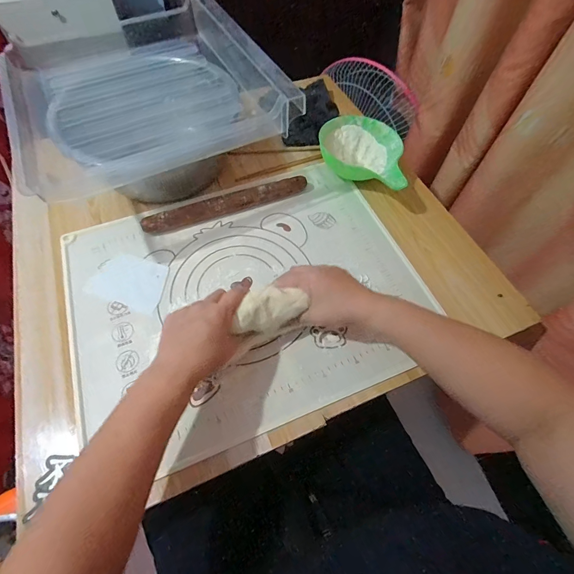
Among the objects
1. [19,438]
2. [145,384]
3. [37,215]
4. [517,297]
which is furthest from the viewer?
[37,215]

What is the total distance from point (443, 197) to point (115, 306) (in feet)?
2.40

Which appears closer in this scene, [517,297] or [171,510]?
[171,510]

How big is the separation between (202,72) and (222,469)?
0.62m

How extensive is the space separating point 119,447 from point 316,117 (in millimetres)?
607

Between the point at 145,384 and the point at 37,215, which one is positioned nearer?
the point at 145,384

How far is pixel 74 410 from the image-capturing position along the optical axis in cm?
40.5

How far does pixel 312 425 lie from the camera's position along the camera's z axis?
1.306 ft

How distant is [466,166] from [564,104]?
0.623ft

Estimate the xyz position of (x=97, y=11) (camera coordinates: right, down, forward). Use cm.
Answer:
(-74.7, -108.9, 128.9)

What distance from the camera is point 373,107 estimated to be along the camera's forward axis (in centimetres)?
82.1

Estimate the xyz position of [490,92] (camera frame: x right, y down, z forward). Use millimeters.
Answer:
(362, -347, 584)

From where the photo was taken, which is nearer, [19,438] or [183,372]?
[183,372]

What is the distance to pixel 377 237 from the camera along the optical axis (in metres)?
0.54

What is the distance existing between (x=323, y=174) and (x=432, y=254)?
242 mm

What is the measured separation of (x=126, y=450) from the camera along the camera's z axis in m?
0.27

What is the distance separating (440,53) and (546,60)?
0.620 ft

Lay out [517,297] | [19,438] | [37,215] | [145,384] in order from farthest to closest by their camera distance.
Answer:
[37,215] → [517,297] → [19,438] → [145,384]

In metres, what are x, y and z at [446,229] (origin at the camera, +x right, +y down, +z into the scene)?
(0.268, -0.097, 0.550)

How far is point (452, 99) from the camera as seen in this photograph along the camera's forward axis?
2.115 ft

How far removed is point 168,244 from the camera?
1.740 ft

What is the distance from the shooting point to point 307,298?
401mm

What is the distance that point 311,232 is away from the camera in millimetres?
546
